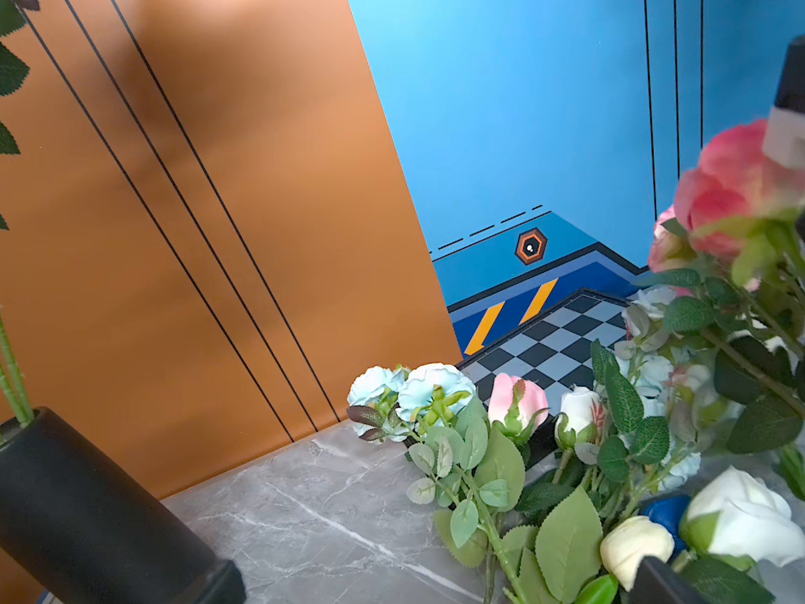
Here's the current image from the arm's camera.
> Seen from the camera, is the motion left or right when the hand shifts sideways from where the black vase is to where the pink flower at pixel [533, 398] is?
right
> With x increasing toward the image's left edge, which of the black vase or the pink flower at pixel [533, 398] has the larger x?
the black vase
> If each object's y is its pixel distance from the top edge of the image, which is farther from zero, the black vase or the pink flower at pixel [533, 398]?
the black vase
> If the photo is revealed on screen with a downward wipe, which of the black vase or the pink flower at pixel [533, 398] shows up first?
the pink flower
